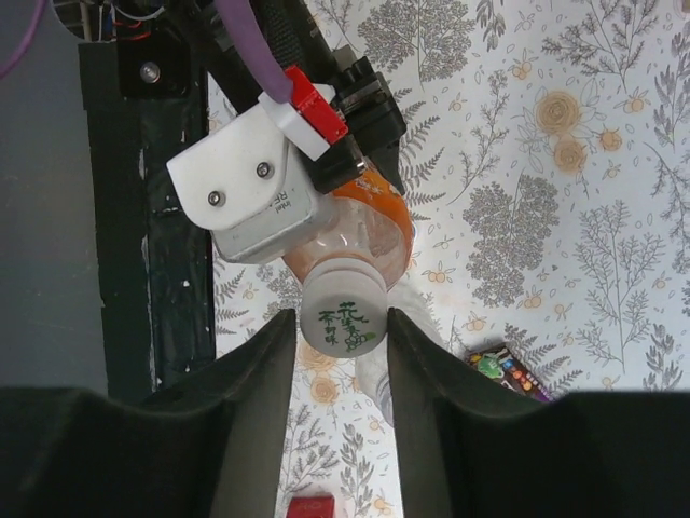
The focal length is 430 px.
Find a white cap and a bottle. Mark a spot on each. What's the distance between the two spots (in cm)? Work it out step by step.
White cap: pixel (343, 315), depth ≈ 13.9 cm
Bottle: pixel (356, 259), depth ≈ 15.1 cm
Offset across the image ≈ 1.9 cm
Depth offset = 15.1 - 13.9 = 1.2 cm
Straight-line distance = √(offset across the image² + depth offset²) = √(1.9² + 1.2²) = 2.2 cm
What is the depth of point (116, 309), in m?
0.449
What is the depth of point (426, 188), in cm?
40.9
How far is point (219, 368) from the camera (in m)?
0.091
